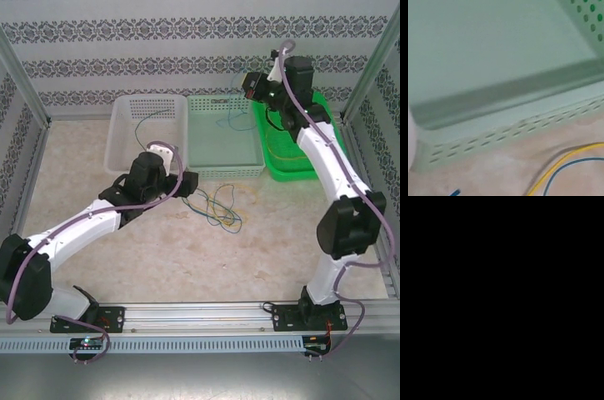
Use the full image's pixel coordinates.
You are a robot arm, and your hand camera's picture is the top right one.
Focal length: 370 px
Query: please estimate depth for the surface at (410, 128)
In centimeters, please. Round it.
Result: 20 cm
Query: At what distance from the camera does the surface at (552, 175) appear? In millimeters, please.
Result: 326 mm
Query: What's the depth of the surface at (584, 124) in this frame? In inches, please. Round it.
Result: 15 in
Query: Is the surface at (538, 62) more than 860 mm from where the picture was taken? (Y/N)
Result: N
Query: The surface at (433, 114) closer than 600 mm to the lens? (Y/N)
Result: Y
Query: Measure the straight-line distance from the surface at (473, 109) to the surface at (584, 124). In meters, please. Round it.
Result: 0.11 m
